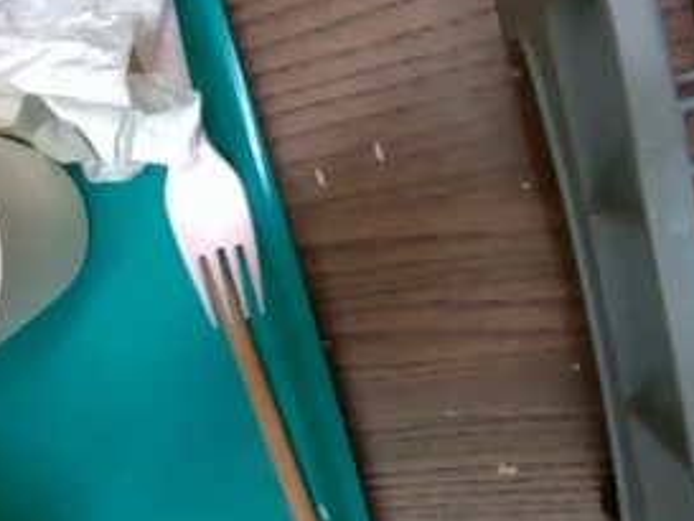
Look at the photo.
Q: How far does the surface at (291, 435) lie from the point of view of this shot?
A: 0.277 m or so.
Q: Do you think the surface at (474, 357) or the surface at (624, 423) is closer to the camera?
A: The surface at (624, 423) is the nearer one.
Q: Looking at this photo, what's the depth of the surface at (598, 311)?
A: Its depth is about 0.223 m.
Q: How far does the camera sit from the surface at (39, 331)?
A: 0.279 m or so.
